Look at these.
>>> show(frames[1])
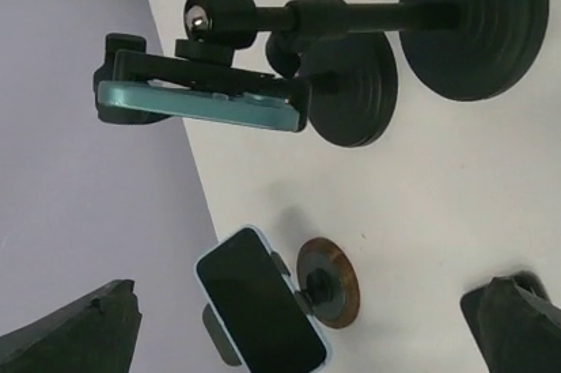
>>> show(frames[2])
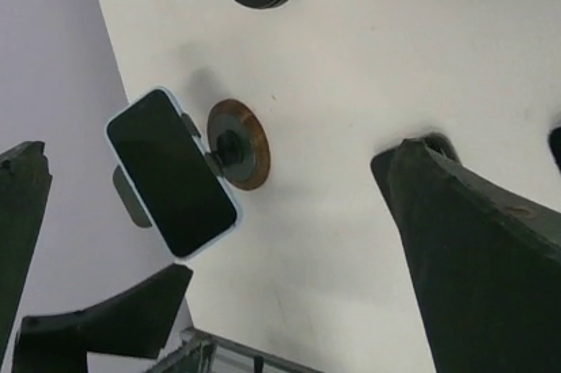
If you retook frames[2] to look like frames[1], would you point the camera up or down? up
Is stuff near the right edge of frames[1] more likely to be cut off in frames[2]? no
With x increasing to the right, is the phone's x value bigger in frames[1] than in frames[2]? yes
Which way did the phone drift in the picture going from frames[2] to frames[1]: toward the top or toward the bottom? toward the bottom
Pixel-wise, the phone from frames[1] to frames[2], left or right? left
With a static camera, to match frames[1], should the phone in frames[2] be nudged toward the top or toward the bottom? toward the bottom
